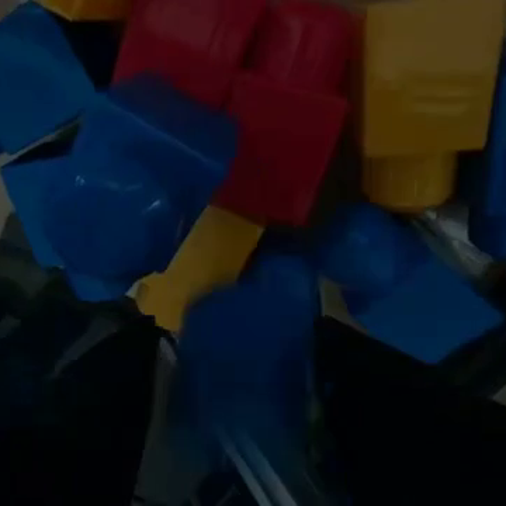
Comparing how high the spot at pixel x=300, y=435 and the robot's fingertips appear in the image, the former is lower.
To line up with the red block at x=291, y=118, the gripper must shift right.
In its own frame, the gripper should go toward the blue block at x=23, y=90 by 6.0 cm left and 5.4 cm up.
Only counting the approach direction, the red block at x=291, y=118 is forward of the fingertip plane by 3.1 cm.
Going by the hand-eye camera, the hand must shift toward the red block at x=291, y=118 up.
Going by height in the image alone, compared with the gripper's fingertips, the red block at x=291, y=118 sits higher.
